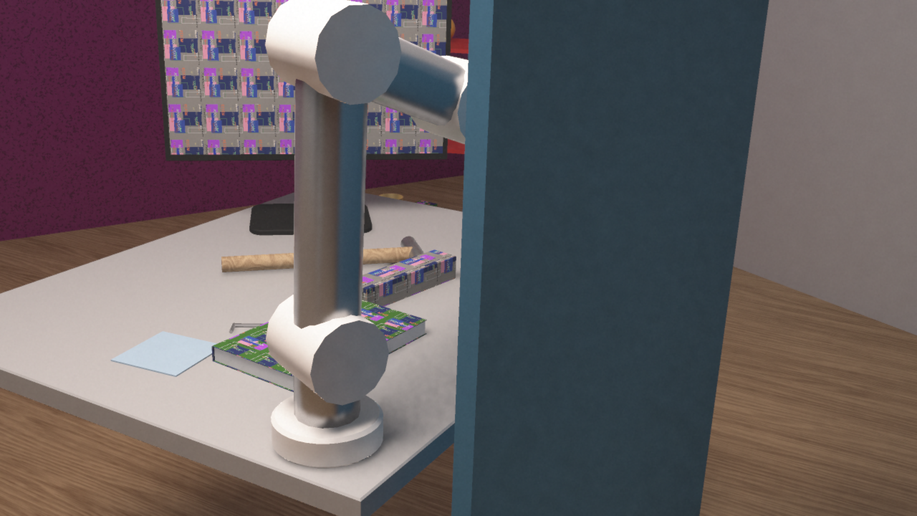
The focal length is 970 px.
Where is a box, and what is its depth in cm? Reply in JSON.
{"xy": [407, 277], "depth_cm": 146.0}
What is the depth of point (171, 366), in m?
1.218
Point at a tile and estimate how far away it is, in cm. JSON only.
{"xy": [167, 354], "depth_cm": 125.1}
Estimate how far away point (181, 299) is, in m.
1.434
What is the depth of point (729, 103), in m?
1.437
